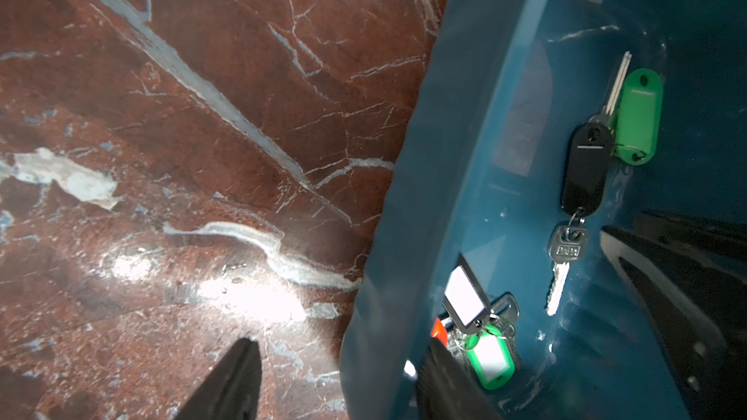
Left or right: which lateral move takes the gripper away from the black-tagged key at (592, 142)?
left
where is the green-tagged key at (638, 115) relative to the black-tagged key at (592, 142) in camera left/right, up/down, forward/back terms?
1.1 in to the right; 0.5 in up; 0.1 in forward
